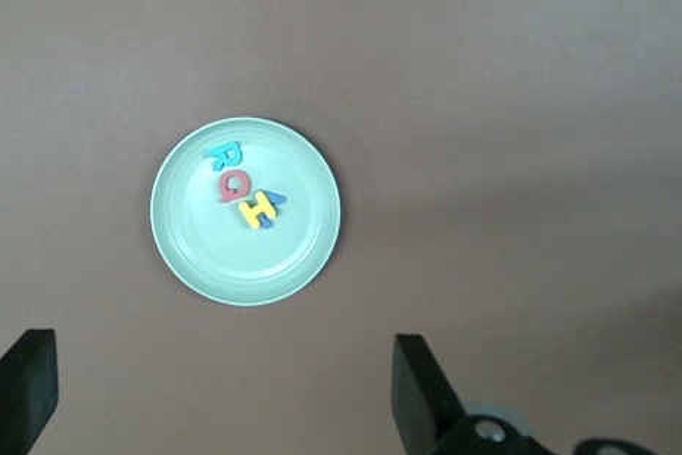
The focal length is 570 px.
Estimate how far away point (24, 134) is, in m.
0.63
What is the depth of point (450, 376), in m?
0.62
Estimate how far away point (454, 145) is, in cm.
60.8
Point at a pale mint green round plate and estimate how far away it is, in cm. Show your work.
Pixel: (239, 265)
Opposite edges: (150, 212), (339, 212)
Span in pixels = 339 - 150 = 189 px
Physical span ≈ 19.8 cm
Depth = focal length * physical span / span in pixels = 570 * 19.8 / 189 = 59.7 cm
